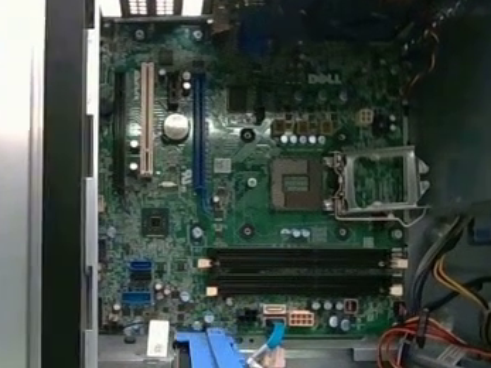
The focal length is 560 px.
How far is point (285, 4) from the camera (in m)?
0.342
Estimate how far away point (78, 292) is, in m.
0.275
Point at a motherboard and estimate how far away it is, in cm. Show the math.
Location: (259, 176)
Edges: (254, 340), (262, 57)
Size in pixels = √((262 - 254)² + (340 - 57)²) = 283 px
True size ≈ 22.4 cm
Distance = focal length × true size / size in pixels = 560 × 22.4 / 283 = 44.3 cm
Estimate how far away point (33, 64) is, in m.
0.452
